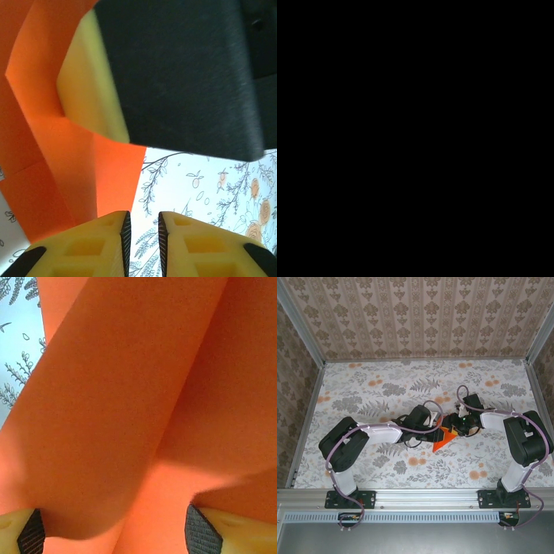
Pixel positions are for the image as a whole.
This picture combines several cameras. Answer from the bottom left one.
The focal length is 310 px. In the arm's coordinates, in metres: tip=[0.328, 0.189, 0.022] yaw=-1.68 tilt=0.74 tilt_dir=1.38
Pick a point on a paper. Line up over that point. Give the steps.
Paper: pixel (176, 371)
Spot straight below the gripper: (118, 520)
Error right in the image ~ 0.014 m
Error up in the image ~ 0.049 m
Image right, in the arm's axes = (cos(yaw), sin(yaw)) = (cos(-1.68), sin(-1.68)) = (-0.109, -0.994)
Image up, in the arm's axes = (-sin(yaw), cos(yaw)) = (0.994, -0.109)
Move = error right * image right + error up * image up = 0.014 * (-0.109, -0.994) + 0.049 * (0.994, -0.109) = (0.047, -0.019) m
Target = tip + move = (0.328, 0.189) + (0.047, -0.019) = (0.375, 0.170) m
Length of the move = sqrt(0.047**2 + (-0.019)**2) = 0.051 m
Lined up already (within 0.02 m)? 0.051 >= 0.02, so no
